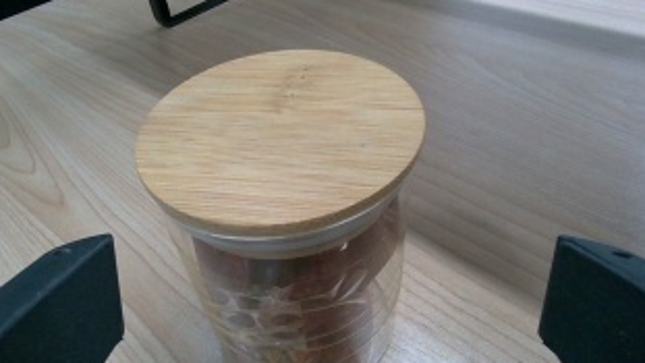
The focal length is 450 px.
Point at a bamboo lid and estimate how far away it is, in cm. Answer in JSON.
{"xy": [278, 142], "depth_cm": 8.5}
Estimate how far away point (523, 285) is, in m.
0.14
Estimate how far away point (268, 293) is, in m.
0.09
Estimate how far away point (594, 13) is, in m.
0.28
